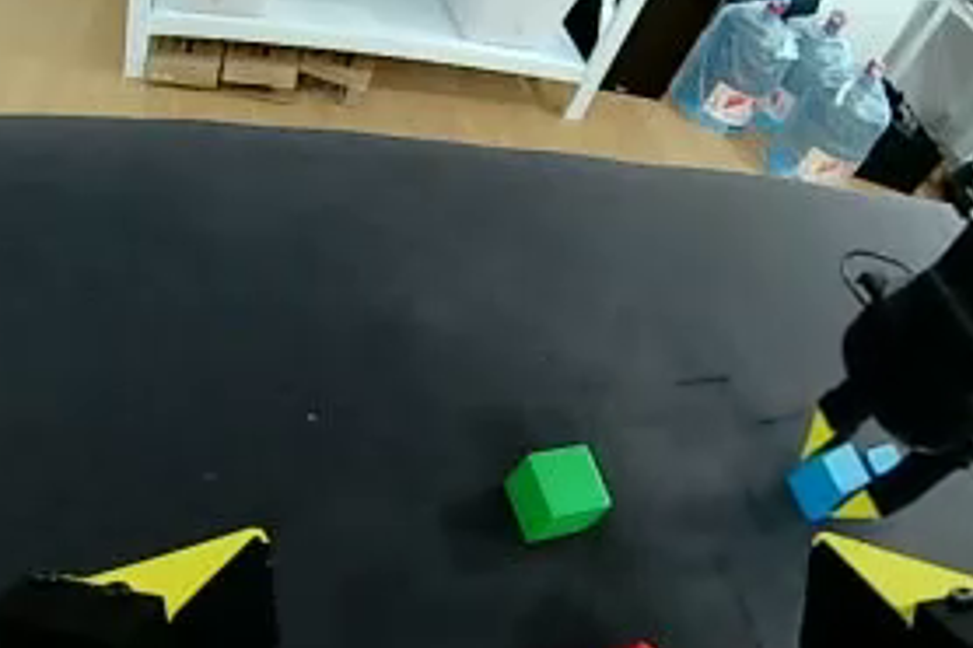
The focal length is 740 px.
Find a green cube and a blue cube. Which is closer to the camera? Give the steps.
Green cube: pixel (554, 488), depth ≈ 29.3 cm
Blue cube: pixel (834, 471), depth ≈ 36.3 cm
Comparison: 29.3 < 36.3
Closer: green cube
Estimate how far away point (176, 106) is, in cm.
141.1
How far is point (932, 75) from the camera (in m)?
2.754
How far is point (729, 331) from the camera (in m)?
0.451
